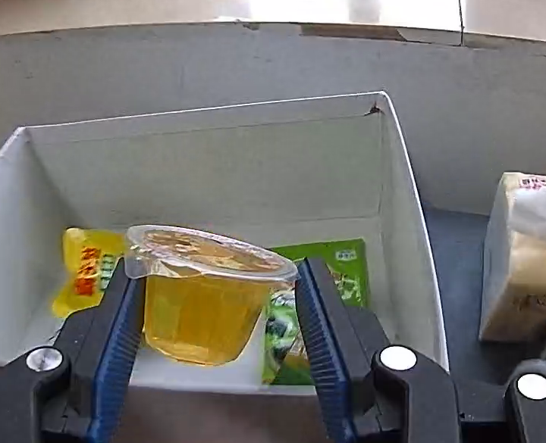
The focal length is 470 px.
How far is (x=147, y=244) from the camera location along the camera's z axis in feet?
0.403

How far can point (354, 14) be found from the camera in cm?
37.8

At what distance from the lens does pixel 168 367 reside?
30.5cm

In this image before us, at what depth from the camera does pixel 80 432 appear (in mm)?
65

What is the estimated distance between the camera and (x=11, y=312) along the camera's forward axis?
0.315 meters

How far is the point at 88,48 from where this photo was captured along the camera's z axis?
1.539 feet

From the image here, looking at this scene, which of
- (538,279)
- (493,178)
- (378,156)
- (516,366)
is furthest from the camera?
(493,178)

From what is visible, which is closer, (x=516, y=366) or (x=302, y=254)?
(x=516, y=366)

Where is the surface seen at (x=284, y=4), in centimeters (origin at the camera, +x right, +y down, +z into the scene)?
(1.5, -20.7, 41.3)

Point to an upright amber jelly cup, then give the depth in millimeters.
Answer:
(199, 310), 122 millimeters

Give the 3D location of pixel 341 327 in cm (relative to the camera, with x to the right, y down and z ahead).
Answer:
(1.4, 2.2, 9.4)

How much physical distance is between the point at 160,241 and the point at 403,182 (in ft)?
0.572

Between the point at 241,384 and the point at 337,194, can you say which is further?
the point at 337,194

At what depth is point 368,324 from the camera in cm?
9.6

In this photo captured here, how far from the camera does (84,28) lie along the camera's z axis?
0.452m

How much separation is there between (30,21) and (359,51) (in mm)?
434

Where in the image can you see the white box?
[408,204]

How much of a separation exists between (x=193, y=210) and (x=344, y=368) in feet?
1.023
